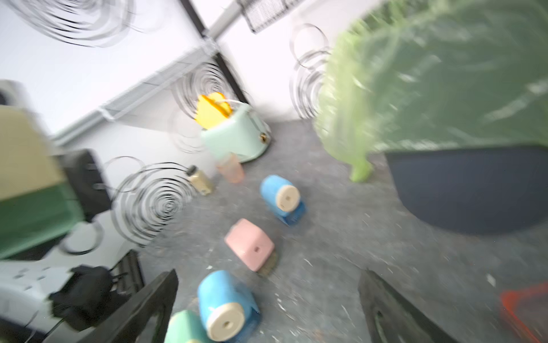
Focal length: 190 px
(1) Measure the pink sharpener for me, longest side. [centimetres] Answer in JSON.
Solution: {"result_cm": 8.3}
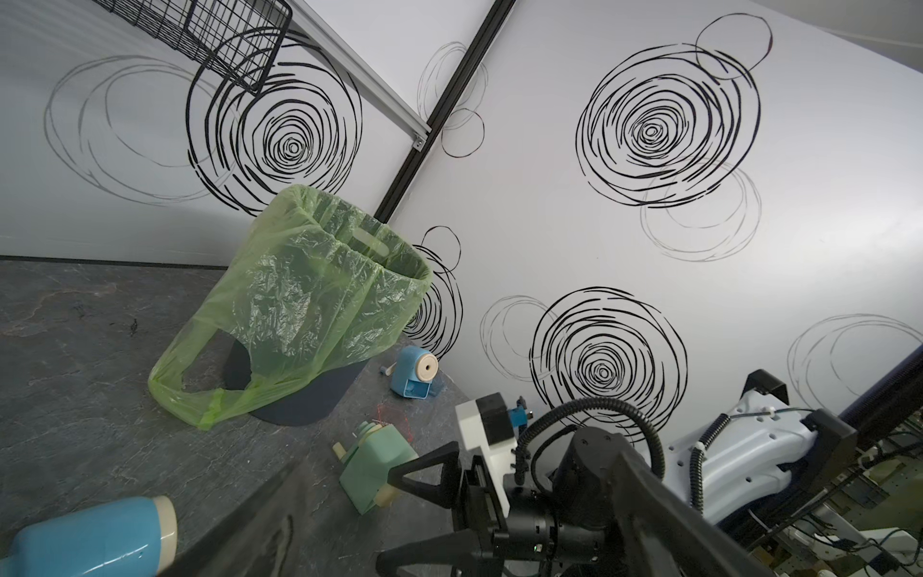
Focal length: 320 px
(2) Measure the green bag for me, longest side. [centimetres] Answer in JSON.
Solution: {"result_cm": 29.9}
